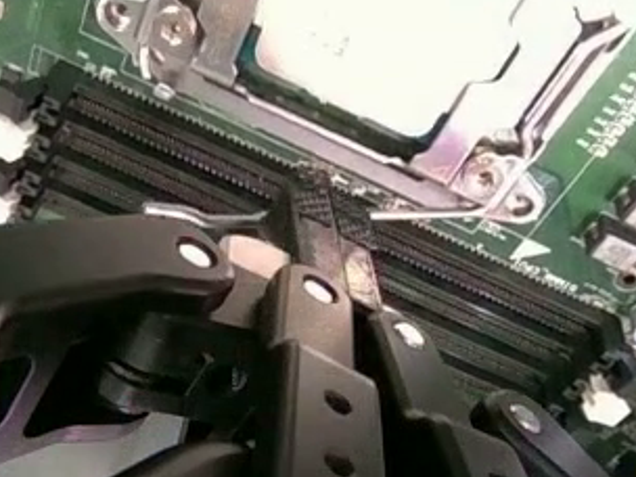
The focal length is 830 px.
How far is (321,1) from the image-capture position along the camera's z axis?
0.156 m

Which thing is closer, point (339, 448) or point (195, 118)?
point (339, 448)

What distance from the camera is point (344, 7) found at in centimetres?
15.6

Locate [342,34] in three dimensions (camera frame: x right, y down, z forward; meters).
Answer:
(0.004, -0.038, 0.159)

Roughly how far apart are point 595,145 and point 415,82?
4.0 centimetres

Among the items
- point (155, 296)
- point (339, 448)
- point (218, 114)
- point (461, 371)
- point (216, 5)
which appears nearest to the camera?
point (339, 448)

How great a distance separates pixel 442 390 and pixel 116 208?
0.356ft

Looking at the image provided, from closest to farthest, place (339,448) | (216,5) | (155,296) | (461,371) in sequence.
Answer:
(339,448) → (155,296) → (216,5) → (461,371)

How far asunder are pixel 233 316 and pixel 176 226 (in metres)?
0.015

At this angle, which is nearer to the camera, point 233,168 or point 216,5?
point 216,5

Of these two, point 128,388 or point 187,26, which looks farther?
point 187,26

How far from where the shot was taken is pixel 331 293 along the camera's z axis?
124 millimetres

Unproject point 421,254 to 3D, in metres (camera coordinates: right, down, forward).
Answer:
(0.023, 0.004, 0.193)

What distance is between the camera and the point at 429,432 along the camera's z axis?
0.326 feet

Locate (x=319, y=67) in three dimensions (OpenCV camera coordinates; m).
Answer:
(0.000, -0.033, 0.163)

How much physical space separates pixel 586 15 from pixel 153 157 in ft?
0.305

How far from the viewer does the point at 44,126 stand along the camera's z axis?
0.570 ft

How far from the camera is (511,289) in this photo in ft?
0.641

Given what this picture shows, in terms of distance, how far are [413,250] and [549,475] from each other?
3.53 inches

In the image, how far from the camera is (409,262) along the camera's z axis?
0.196m

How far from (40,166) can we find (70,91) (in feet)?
0.065

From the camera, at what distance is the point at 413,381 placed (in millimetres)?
113

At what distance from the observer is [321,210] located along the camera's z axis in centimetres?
15.3
